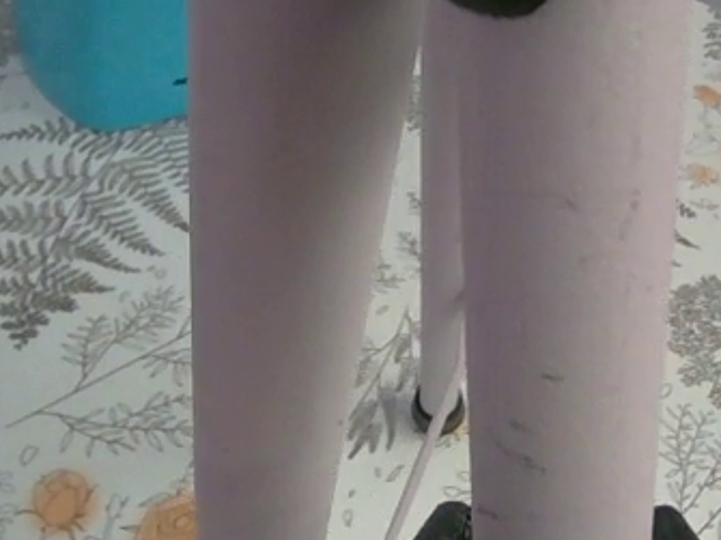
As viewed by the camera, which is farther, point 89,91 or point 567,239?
point 89,91

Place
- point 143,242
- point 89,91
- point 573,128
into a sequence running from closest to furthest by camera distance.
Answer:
point 573,128 < point 143,242 < point 89,91

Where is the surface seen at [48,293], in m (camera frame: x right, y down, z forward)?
(-0.114, 0.008, 0.380)

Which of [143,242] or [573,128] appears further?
[143,242]

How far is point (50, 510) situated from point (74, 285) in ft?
0.30

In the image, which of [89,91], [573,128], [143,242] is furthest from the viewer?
[89,91]

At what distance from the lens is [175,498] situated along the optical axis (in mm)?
331

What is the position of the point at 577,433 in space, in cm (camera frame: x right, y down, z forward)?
(1.5, 1.1, 6.2)

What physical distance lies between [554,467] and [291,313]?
0.151ft

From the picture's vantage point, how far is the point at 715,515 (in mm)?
343

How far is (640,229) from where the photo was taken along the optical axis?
0.182 feet

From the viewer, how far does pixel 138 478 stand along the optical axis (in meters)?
0.34

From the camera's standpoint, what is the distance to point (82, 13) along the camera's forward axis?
407mm

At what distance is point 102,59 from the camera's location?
41.5 centimetres

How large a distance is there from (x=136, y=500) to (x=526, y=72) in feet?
0.99

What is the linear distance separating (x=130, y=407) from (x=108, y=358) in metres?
0.02

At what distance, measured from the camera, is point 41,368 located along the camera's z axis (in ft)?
1.18

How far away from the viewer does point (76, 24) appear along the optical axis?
41.3 centimetres

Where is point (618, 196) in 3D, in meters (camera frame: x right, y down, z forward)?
(0.016, -0.004, 0.054)

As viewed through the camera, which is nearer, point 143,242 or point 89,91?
point 143,242

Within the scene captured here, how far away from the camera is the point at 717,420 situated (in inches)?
14.65

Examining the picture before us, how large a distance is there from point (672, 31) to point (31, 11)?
428 mm
